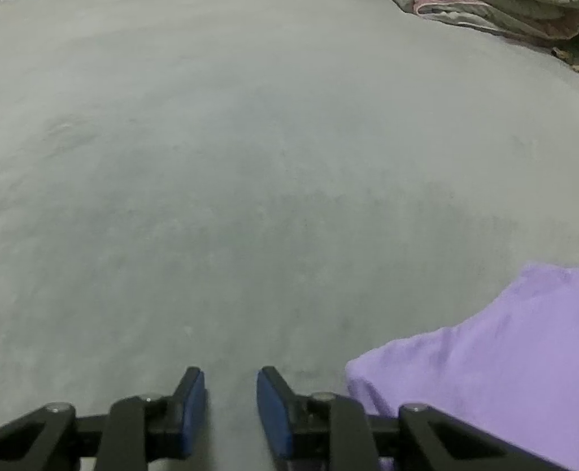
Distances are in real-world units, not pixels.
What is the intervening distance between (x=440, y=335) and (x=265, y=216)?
0.386 feet

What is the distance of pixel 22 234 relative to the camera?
0.218 metres

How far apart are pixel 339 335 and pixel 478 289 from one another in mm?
89

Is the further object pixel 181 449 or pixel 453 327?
pixel 453 327

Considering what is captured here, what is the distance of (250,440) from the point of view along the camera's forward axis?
146 millimetres

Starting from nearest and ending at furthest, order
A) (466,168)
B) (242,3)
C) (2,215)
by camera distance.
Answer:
1. (2,215)
2. (466,168)
3. (242,3)

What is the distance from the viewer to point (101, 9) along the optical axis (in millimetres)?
729

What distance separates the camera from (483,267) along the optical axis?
230 mm

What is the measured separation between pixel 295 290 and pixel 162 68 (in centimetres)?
33.7

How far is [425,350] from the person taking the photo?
0.176 meters

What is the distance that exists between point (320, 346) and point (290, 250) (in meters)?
0.061

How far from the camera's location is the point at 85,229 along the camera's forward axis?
225mm

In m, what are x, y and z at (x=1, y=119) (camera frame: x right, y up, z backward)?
(-0.280, 0.126, -0.339)

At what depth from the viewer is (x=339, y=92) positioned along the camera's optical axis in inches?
15.63

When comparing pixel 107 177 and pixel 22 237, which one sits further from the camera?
pixel 107 177

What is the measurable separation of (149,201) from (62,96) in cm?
22.7

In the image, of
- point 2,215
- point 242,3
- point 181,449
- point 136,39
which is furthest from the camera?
point 242,3

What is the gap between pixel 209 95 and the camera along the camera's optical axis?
1.222 ft

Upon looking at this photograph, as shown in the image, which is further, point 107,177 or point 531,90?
point 531,90

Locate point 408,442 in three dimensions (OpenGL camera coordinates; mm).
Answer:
(29, -46, -86)

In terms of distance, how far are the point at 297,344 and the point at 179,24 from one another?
0.589m

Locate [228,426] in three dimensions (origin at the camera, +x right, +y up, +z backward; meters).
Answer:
(-0.022, -0.073, -0.149)

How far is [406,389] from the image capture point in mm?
162
